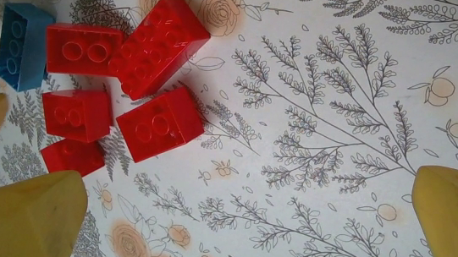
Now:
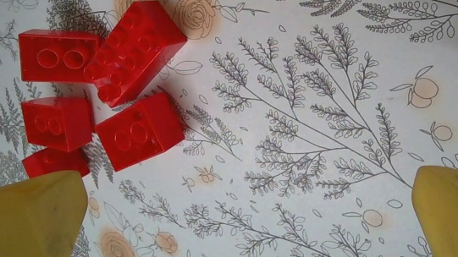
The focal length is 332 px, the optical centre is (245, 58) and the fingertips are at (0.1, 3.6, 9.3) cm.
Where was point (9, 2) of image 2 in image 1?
out of view
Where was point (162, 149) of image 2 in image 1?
[184, 141]
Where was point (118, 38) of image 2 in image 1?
[144, 33]
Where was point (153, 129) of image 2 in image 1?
[175, 121]
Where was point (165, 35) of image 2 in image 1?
[191, 31]
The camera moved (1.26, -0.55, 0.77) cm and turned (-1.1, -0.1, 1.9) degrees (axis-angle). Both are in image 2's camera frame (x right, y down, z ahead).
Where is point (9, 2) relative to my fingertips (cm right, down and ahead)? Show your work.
Match in image 1: out of view, so can't triangulate
Depth ~ 26.3 cm
Right of the camera ~ -19.0 cm
Down from the camera ~ -4.5 cm
From the fingertips = (right, down, depth) - fingertips = (-19.0, -4.5, 26.3) - (0.1, 3.6, 9.3) = (-19.1, -8.1, 17.0) cm
Would the fingertips close on that exact spot? no
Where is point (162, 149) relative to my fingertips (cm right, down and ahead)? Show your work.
Match in image 1: (184, 141)
Lens distortion: small
Without the rotation = (184, 141) rotated by (1.1, 0.1, -1.9) degrees = (188, 136)
Shift in x = 188 - 162 = 26 px
Pixels from centre = 188 - 245 = -57 px
Depth = (focal length * move right - pixels from centre * move ahead) / shift = (332 * 1.26 - (-57) * 0.77) / 26 = (418.32 - (-43.89)) / 26 = 462.21 / 26 = 17.8 cm
Right of the camera = (x - centre x) * depth / focal length = (162 - 245) * 17.8 / 332 = -4.5 cm
Down from the camera = (y - centre y) * depth / focal length = (149 - 58) * 17.8 / 332 = 4.9 cm
From the fingertips = (right, down, depth) - fingertips = (-4.5, 4.9, 17.8) - (0.1, 3.6, 9.3) = (-4.6, 1.3, 8.5) cm
Would the fingertips close on that exact spot? no
